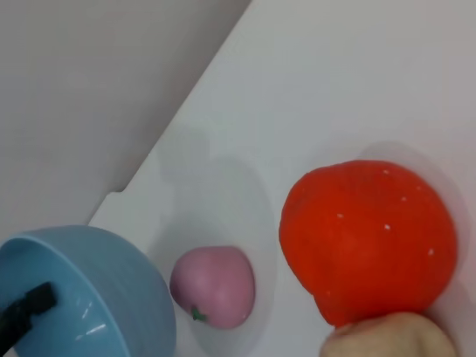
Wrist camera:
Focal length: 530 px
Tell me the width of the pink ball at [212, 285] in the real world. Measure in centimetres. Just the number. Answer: 6.4
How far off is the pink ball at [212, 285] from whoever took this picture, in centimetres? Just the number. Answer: 36.4
